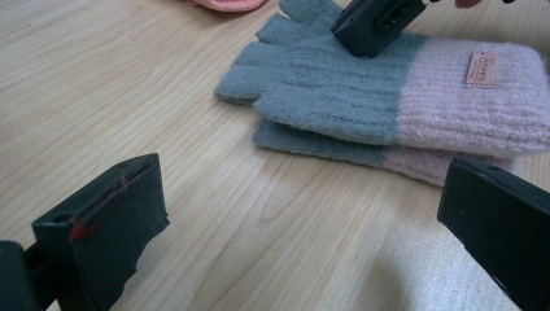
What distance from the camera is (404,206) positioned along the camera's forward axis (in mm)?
126

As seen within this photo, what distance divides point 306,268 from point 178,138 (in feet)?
0.319

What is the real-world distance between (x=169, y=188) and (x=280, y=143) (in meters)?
0.059

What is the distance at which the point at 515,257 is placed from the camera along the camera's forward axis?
0.065 m

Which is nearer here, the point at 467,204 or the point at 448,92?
the point at 467,204

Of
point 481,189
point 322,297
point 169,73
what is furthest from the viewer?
point 169,73

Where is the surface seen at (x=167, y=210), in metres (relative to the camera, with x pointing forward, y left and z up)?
(0.128, 0.049, -0.025)

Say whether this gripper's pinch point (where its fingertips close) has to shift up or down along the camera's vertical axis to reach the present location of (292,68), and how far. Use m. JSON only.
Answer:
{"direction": "up", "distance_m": 0.055}

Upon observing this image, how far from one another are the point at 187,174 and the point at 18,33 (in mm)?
231

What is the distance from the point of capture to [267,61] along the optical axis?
0.551ft

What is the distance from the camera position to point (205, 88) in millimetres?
183

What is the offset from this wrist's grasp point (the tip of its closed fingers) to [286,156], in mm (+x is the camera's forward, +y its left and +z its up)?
(32, 4, 7)

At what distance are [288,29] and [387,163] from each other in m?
0.106

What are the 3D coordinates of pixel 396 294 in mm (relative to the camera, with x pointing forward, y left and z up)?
(103, -45, -51)

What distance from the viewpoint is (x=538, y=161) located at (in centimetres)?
13.8

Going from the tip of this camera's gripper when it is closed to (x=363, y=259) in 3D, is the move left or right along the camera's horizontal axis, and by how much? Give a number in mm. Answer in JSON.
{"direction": "right", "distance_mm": 26}

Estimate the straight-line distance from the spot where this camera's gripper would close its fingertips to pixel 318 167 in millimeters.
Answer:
29

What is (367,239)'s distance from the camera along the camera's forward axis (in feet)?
0.384

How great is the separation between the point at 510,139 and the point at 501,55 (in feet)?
0.161

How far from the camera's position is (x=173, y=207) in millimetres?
129

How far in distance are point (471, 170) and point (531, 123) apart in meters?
0.047

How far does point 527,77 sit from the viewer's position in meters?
0.113

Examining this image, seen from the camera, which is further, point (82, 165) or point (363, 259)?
point (82, 165)

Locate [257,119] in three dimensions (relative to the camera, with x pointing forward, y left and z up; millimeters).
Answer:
(163, 10, 21)

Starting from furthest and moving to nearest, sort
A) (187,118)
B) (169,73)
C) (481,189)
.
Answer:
(169,73) → (187,118) → (481,189)

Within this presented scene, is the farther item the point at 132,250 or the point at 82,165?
the point at 82,165

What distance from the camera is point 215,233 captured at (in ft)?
0.395
